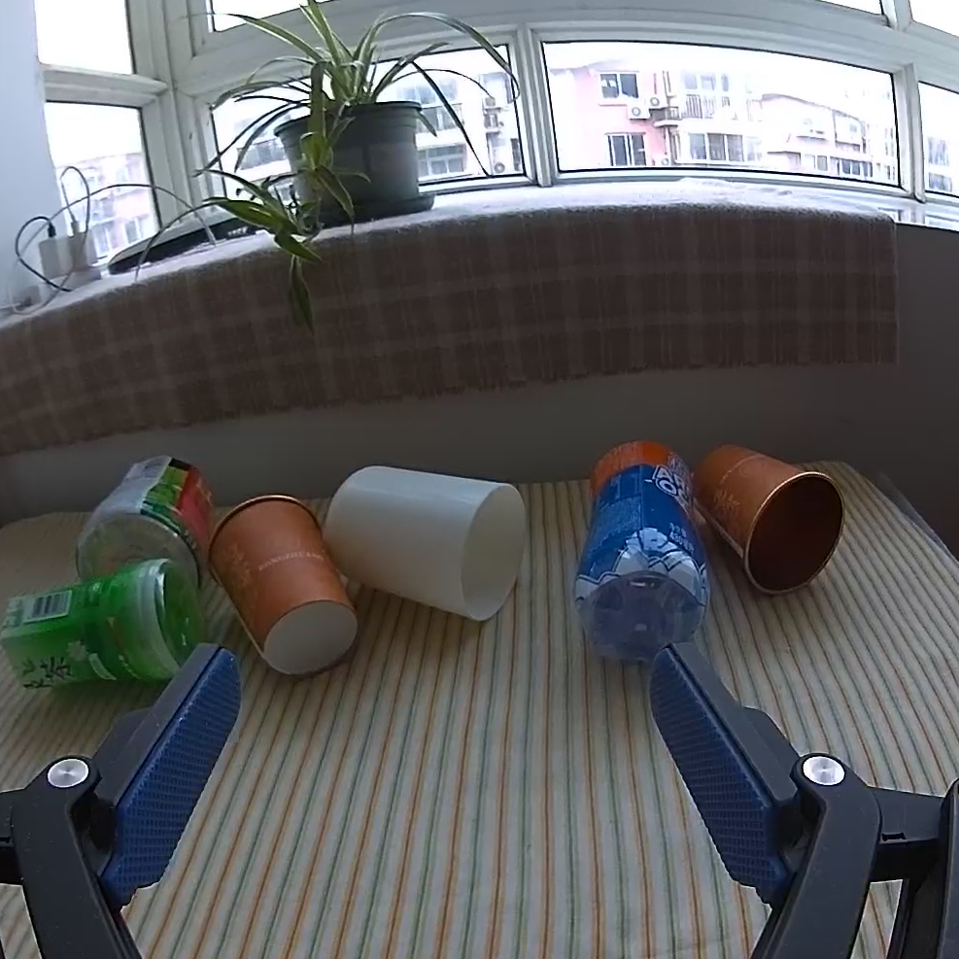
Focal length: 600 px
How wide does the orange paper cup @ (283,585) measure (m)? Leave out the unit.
0.055
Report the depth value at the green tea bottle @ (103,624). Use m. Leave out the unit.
0.265
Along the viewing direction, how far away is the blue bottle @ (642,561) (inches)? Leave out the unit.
9.8
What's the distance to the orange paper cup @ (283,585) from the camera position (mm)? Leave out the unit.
277
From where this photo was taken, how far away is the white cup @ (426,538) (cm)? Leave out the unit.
29.5
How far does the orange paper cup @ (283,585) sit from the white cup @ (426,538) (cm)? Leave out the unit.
7.3
